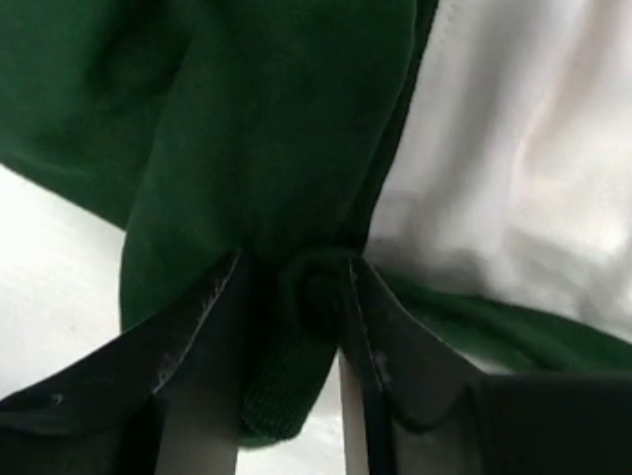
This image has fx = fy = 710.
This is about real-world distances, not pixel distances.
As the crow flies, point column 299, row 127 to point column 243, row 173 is 14mm.
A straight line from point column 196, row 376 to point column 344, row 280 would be 41mm long.
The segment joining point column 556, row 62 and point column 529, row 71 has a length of 5mm.
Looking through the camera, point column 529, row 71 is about 140mm away.
